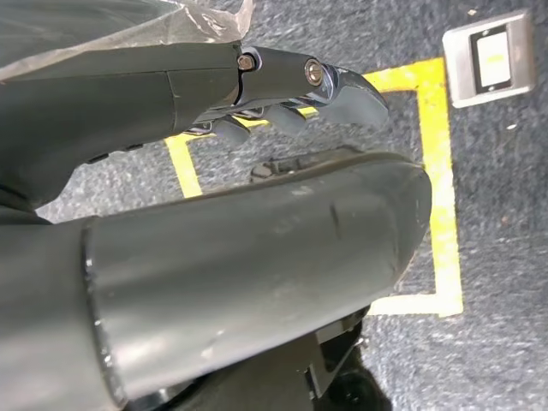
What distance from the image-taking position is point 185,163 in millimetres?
763

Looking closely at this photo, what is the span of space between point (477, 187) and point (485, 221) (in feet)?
0.206

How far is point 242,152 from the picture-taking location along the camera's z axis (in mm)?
711

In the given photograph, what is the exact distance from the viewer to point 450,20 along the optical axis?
0.527 metres

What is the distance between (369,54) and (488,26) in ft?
0.552

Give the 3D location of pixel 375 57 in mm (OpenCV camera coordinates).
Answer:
(159, -231, 576)

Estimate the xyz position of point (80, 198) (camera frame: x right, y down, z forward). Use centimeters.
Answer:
(-45.4, -1.7, 88.2)

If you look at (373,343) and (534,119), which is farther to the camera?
(373,343)

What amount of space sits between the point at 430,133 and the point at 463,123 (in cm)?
5.0

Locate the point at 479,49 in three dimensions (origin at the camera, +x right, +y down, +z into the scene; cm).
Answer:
(29.9, -22.7, 52.7)

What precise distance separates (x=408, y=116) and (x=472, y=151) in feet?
0.384

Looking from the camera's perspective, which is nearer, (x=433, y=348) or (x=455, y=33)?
(x=455, y=33)

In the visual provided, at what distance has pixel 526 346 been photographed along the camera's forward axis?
0.680 m

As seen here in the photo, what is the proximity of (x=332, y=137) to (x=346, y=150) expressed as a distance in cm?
3.3

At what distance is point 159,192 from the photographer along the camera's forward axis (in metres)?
0.807

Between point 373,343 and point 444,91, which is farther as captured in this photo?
point 373,343

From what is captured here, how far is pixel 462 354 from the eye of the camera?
28.55 inches

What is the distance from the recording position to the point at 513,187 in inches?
22.97

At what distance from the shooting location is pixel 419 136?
59.7cm

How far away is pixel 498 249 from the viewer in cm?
62.7

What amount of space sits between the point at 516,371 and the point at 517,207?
0.349m
